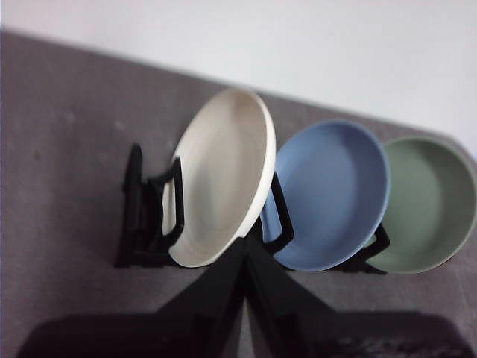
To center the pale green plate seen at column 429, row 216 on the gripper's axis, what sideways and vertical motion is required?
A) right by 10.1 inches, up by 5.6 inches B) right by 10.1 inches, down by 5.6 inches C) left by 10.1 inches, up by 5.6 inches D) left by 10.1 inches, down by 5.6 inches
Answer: B
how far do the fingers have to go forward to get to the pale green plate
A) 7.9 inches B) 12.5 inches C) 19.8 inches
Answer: B
